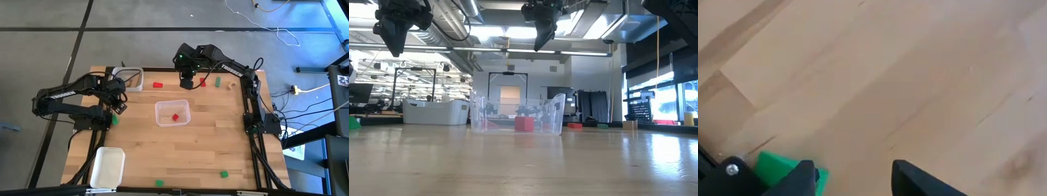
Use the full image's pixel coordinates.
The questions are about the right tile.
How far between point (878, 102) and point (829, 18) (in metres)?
0.08

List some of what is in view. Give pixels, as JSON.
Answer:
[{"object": "green block", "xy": [784, 171]}]

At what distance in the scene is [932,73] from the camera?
29.1 cm

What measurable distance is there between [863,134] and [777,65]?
3.74 inches

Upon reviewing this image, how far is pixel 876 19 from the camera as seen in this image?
27.5 centimetres

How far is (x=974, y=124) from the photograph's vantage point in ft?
1.00

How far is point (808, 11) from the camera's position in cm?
26.1

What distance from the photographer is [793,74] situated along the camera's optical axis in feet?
0.86

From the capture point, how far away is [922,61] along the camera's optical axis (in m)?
0.29

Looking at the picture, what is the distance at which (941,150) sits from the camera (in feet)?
0.99

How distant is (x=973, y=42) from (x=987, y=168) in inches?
4.59

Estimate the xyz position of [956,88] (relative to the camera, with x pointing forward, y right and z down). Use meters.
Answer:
(0.298, 0.072, -0.007)

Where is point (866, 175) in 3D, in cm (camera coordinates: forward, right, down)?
(28.8, -0.6, 7.0)

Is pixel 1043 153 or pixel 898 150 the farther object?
pixel 1043 153

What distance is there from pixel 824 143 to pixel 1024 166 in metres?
0.19

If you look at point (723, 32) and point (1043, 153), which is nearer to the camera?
point (723, 32)

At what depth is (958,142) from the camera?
0.996ft

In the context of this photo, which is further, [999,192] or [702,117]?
[999,192]
